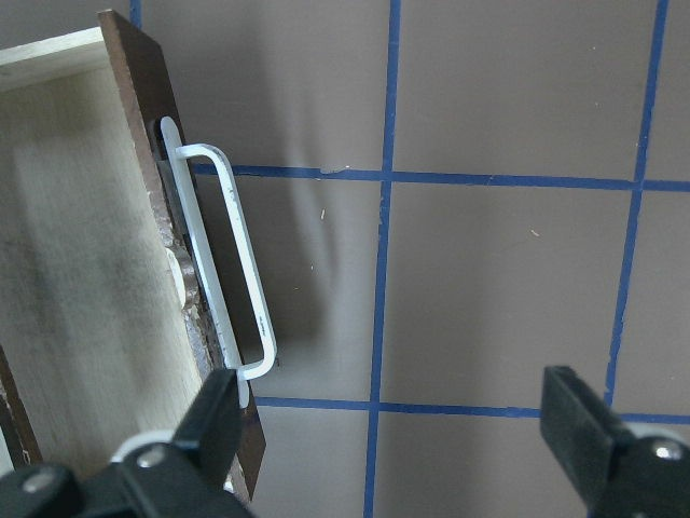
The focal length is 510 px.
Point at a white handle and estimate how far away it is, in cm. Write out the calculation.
Position in the image: (178, 153)
Edges: (195, 145), (257, 377)
Size in pixels = √((257 - 195)² + (377 - 145)²) = 240 px
Actual size ≈ 16.4 cm
Depth = focal length × actual size / size in pixels = 510 × 16.4 / 240 = 34.9 cm
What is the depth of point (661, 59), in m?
0.453
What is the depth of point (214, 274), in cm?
35.2
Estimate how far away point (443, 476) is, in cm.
53.5
